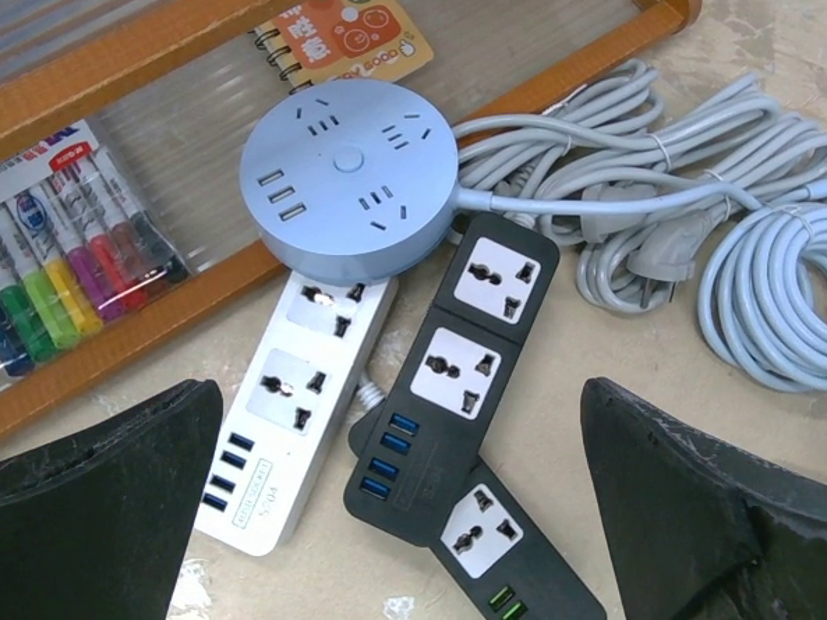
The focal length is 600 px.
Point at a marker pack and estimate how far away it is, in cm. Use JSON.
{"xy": [62, 257], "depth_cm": 30.7}
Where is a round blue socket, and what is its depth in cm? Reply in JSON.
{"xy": [349, 159], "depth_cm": 29.5}
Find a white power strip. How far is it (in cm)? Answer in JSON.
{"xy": [311, 354], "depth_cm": 30.1}
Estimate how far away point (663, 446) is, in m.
0.099
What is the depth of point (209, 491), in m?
0.291
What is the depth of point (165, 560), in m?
0.117
